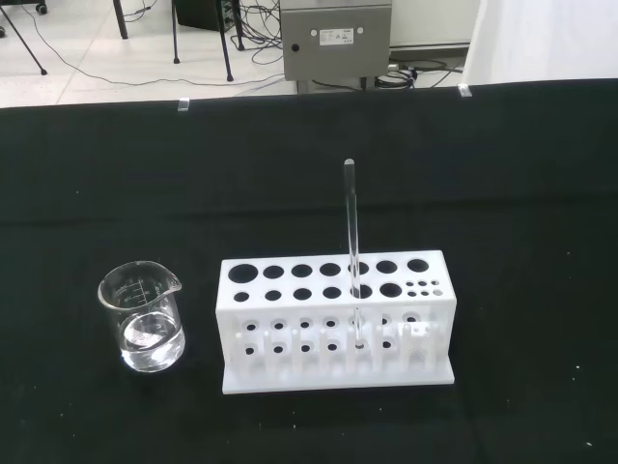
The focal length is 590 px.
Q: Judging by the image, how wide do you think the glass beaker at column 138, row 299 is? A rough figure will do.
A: approx. 6 cm
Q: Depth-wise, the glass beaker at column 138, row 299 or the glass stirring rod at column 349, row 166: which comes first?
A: the glass stirring rod
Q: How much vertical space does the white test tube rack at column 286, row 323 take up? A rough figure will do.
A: approx. 9 cm
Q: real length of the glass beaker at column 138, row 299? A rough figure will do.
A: approx. 11 cm
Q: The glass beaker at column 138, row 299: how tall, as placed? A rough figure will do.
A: approx. 10 cm
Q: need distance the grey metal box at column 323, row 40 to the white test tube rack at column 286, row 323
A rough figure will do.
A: approx. 203 cm
